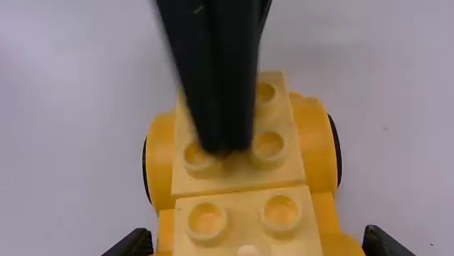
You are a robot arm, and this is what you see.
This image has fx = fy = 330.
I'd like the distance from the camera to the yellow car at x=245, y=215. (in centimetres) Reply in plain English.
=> 7.3 centimeters.
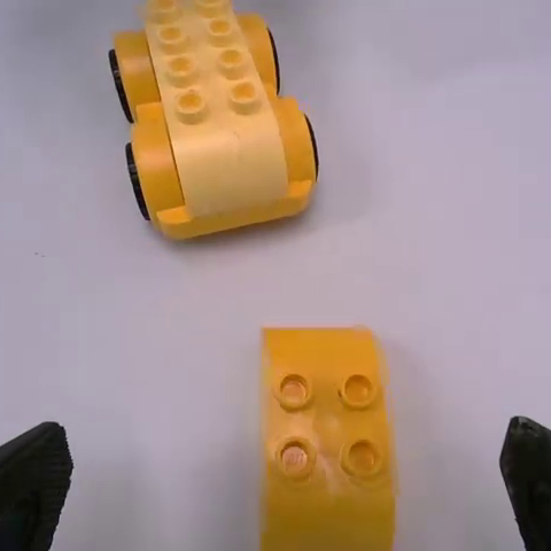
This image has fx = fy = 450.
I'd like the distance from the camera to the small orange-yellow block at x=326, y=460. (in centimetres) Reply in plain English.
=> 10.2 centimeters.
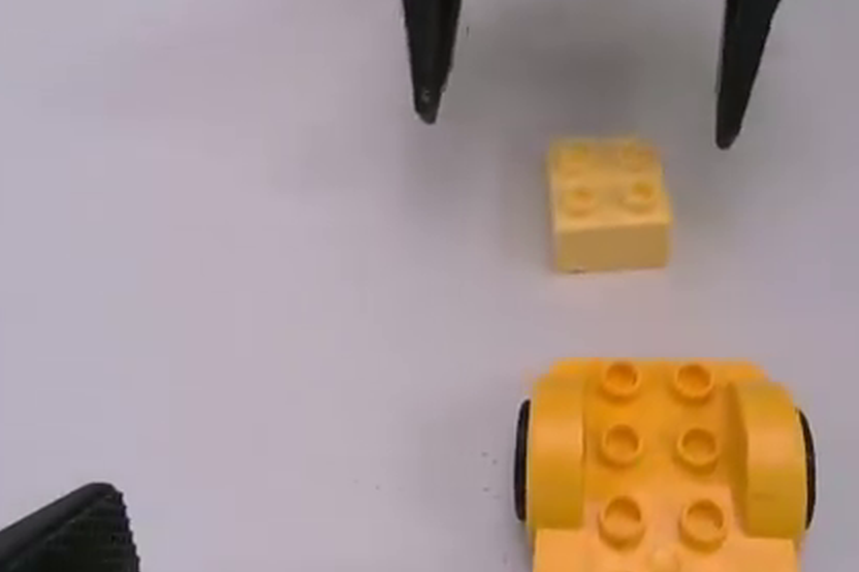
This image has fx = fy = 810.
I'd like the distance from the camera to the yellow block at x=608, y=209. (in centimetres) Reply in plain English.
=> 22.7 centimeters.
